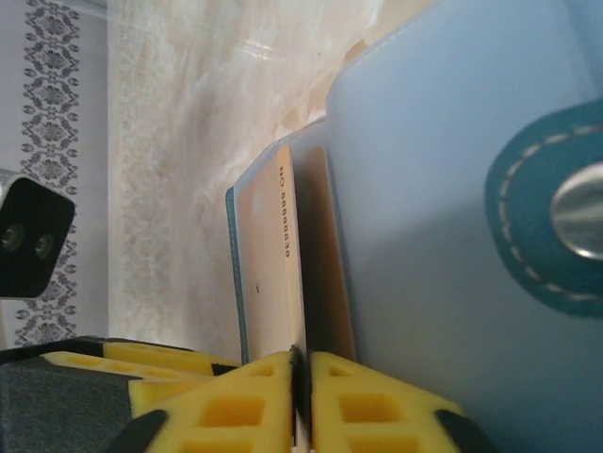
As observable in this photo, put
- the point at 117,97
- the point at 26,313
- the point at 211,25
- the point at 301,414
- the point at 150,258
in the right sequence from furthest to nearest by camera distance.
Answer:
the point at 26,313 > the point at 117,97 > the point at 150,258 > the point at 211,25 > the point at 301,414

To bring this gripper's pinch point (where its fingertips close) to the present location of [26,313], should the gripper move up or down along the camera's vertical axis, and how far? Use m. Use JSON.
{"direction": "down", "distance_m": 0.079}

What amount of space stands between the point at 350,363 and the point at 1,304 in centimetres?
58.4

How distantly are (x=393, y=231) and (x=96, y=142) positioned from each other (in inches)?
24.89

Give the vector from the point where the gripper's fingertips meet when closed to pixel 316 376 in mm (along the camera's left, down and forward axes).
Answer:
(-2, -5, -17)

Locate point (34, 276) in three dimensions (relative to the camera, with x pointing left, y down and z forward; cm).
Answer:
(10.5, 1.8, 14.4)

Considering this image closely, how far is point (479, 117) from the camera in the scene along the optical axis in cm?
6.7

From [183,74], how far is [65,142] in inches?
17.05

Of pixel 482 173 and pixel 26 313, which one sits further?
pixel 26 313

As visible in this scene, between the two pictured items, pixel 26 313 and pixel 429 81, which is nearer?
pixel 429 81

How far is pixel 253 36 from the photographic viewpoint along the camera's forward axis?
16.2 centimetres

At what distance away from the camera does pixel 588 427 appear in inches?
2.19

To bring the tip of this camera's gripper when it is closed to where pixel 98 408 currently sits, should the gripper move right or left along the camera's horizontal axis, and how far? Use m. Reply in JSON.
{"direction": "left", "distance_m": 0.054}

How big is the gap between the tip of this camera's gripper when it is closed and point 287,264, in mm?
27

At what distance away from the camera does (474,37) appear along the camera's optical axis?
2.70 inches

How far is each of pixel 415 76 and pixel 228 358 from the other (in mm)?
149

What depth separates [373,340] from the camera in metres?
0.09

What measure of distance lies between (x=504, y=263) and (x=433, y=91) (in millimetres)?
37

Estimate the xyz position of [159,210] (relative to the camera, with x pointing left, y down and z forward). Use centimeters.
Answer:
(11.0, -1.5, 28.6)

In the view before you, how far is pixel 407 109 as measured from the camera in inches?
3.16

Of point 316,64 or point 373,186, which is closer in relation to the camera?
point 373,186

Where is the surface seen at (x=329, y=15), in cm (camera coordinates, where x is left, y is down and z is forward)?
(-0.9, -6.9, 11.8)

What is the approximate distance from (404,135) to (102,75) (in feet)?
2.24

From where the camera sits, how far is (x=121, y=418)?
3.81 inches

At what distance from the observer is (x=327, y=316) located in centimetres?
10.5

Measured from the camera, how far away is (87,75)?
0.60 m

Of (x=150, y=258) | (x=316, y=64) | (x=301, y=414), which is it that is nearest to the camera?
(x=301, y=414)
